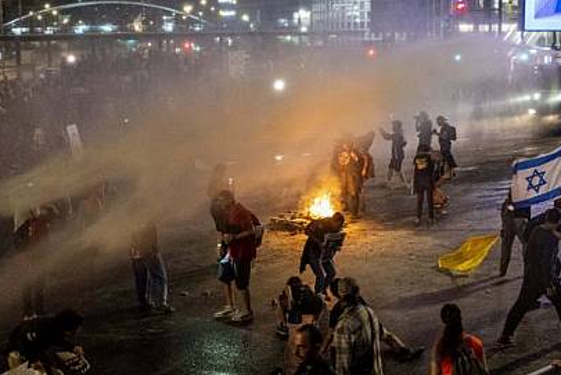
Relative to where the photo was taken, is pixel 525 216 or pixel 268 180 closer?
pixel 525 216

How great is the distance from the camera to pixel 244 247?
998 cm

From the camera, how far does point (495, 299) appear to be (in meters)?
10.8

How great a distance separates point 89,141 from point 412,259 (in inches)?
638

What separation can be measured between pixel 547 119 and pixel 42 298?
935 inches

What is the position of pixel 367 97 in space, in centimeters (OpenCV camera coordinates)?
(465, -480, 4478)

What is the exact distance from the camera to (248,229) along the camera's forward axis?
1005cm

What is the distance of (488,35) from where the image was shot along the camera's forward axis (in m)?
65.8

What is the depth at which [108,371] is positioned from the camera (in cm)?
867

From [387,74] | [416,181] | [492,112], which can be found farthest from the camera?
[387,74]

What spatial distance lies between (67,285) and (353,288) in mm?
6391

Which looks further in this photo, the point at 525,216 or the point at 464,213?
the point at 464,213

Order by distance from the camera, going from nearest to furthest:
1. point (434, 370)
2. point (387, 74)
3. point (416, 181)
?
point (434, 370) → point (416, 181) → point (387, 74)

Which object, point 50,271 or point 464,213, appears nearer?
point 50,271

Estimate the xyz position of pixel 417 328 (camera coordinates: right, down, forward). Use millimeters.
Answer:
(1565, 1609, 9684)

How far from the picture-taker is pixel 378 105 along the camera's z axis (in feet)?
132

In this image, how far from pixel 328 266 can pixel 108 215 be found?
711cm

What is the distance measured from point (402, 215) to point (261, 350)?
759 centimetres

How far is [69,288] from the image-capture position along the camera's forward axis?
1164cm

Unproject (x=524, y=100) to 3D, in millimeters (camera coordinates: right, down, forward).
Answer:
(10061, -3604, 34700)

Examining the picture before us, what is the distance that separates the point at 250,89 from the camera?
47983 mm

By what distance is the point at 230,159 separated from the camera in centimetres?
2355

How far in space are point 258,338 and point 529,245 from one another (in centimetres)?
315
